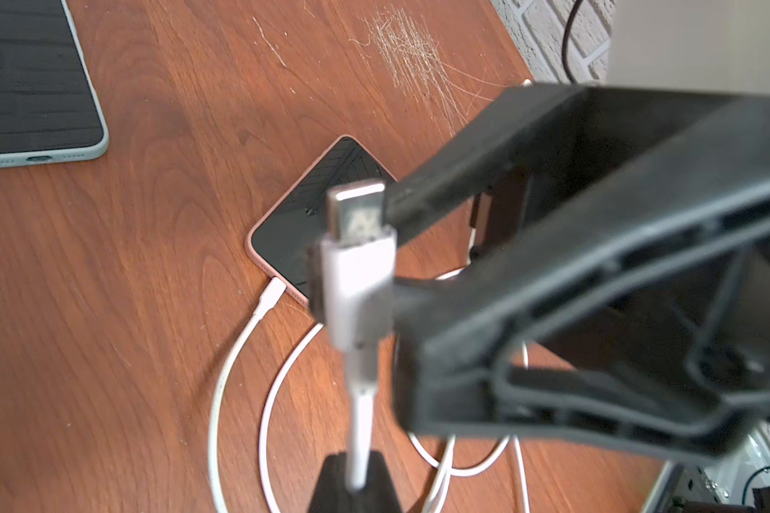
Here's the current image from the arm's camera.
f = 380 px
Q1. Measured only along the gripper's pointing direction, how far away from the fingertips is the phone at (13, 98)? Use a full sentence.
A1. The forward offset of the phone at (13, 98) from the gripper's fingertips along the gripper's pointing direction is 164 millimetres.

Q2. Figure out whether the phone at (13, 98) lies left or right of the hand. Use a full sentence.
A2. From the hand's current position, the phone at (13, 98) is to the left.

Q3. For alignment with the phone at (13, 98), how much vertical motion in the tool frame does the gripper need? Use a full sentence.
A3. In the end effector frame, the vertical misalignment between the approach axis and the phone at (13, 98) is 62 millimetres up.

